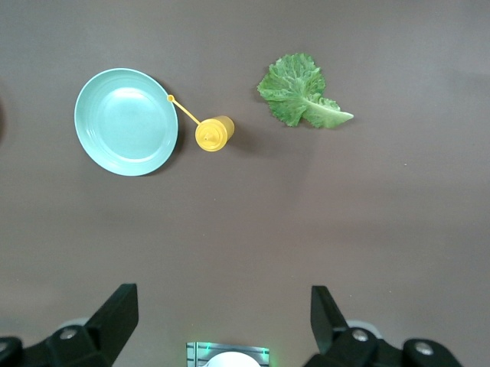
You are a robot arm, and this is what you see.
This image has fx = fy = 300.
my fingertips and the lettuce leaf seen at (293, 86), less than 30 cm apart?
No
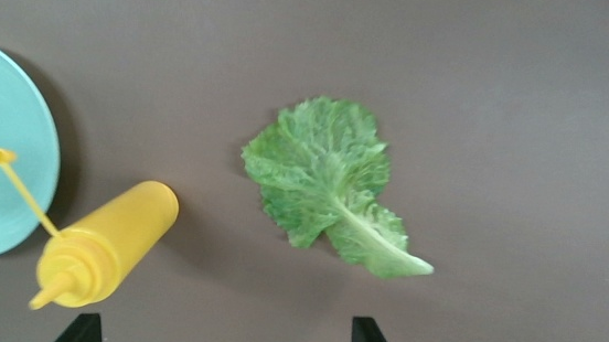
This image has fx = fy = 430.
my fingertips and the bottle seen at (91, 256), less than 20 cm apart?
Yes
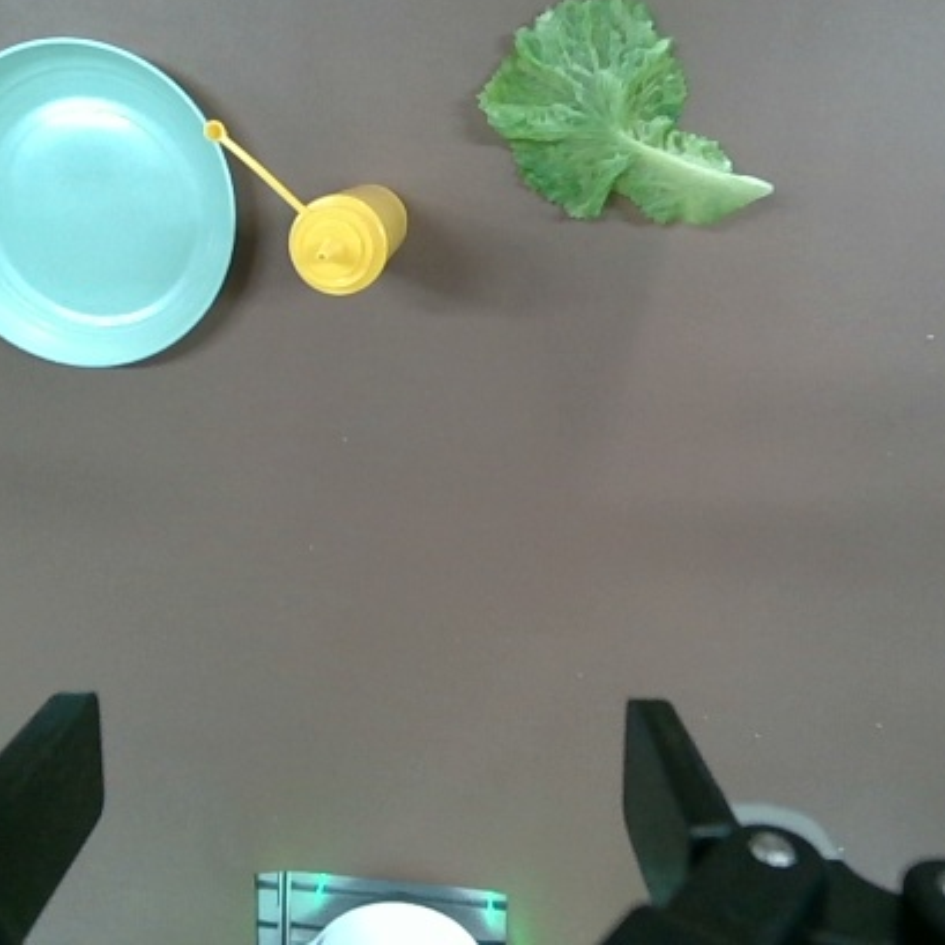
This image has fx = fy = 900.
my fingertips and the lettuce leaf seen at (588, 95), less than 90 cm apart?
Yes
